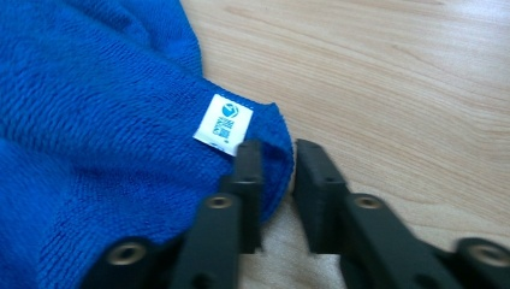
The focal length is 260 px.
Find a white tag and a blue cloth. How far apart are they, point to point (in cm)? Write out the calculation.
White tag: pixel (220, 133), depth ~ 10.7 cm
Blue cloth: pixel (111, 174), depth ~ 9.9 cm
Offset in the image plane ~ 4.4 cm
Depth offset = 10.7 - 9.9 = 0.8 cm
Straight-line distance = sqrt(offset in the image plane**2 + depth offset**2) = sqrt(4.4**2 + 0.8**2) = 4.5 cm
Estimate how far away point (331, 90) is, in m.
0.15
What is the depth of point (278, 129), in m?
0.11
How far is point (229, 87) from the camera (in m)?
0.15
